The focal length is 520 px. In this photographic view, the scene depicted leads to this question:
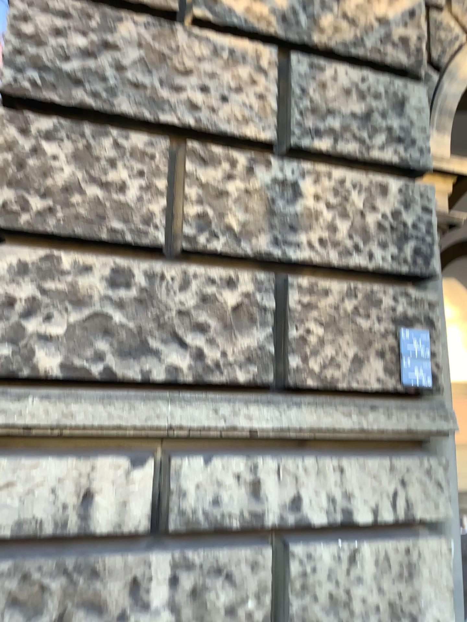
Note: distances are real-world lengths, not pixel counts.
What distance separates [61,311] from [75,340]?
0.11 m

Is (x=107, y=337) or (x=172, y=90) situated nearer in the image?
(x=107, y=337)

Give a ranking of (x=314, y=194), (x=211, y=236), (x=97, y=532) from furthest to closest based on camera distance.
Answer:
1. (x=314, y=194)
2. (x=211, y=236)
3. (x=97, y=532)

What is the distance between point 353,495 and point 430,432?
0.44 metres

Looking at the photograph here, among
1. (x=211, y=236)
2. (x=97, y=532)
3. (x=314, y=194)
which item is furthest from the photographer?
(x=314, y=194)

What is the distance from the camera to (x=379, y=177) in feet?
7.64

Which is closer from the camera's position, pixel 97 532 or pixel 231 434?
pixel 97 532

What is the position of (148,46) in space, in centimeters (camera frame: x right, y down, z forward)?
(-34, -105, 210)

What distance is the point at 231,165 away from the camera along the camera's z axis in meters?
2.11

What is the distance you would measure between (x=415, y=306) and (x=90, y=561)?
1.62 m

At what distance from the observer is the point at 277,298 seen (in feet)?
6.76

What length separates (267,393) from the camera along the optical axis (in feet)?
6.44

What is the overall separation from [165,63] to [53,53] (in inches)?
17.1

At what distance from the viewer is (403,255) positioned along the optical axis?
2.29 meters

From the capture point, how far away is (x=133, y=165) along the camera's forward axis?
6.55 feet

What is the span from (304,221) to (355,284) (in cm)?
34

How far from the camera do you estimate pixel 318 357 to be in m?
2.06

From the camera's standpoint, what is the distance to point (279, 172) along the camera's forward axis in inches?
85.3

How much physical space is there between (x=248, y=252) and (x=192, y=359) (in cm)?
49

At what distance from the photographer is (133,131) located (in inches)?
79.7

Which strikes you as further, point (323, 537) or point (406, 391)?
point (406, 391)

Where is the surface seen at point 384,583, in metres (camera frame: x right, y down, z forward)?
(0.58, 1.06, 1.96)

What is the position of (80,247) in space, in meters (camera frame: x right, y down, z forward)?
(-0.56, -0.21, 1.90)
